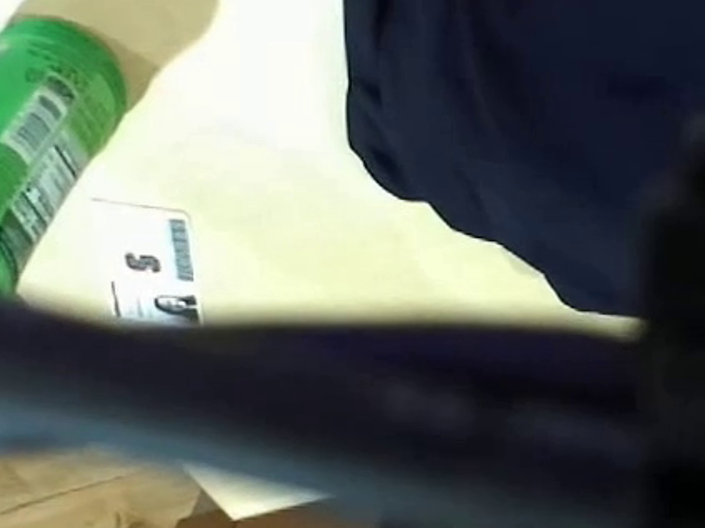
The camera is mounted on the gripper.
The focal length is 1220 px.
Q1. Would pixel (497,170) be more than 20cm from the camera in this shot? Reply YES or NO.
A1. YES

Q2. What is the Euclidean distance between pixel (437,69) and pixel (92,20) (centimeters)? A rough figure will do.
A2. roughly 19cm

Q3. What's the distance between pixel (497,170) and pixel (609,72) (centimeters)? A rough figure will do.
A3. roughly 7cm

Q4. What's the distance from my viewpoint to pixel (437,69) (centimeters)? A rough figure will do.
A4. roughly 53cm

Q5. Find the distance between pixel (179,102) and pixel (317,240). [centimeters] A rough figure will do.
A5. roughly 10cm

